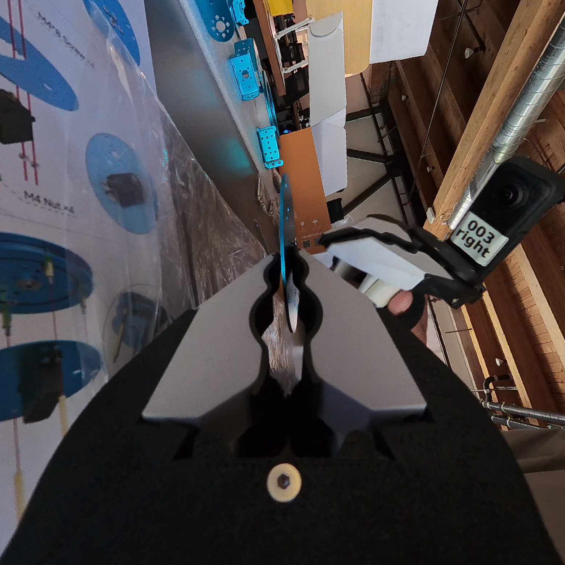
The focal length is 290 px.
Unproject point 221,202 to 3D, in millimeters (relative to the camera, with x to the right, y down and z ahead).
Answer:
(-48, -64, 231)

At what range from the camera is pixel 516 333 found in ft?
13.981

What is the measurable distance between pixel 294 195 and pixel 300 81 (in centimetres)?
307.1

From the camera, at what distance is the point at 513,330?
4286mm

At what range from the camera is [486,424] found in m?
0.062

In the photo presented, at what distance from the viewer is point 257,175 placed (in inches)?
15.30

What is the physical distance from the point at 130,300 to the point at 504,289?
18.491 feet

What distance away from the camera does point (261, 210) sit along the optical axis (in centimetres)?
37.1

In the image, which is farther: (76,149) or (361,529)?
(76,149)

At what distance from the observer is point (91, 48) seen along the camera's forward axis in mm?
116

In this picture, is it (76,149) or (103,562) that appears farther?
(76,149)

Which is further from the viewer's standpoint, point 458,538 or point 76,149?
point 76,149

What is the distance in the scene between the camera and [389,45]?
3.742 feet

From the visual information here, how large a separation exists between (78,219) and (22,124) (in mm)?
28

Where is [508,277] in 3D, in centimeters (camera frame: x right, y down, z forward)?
(351.5, -7.7, 442.1)

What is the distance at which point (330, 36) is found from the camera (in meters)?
0.665

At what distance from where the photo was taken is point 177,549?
4.3cm

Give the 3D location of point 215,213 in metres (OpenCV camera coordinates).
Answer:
(-0.049, -0.051, 0.214)

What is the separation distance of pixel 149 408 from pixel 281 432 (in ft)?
0.711

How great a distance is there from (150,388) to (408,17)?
1.460 m

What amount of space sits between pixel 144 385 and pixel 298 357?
0.368 m
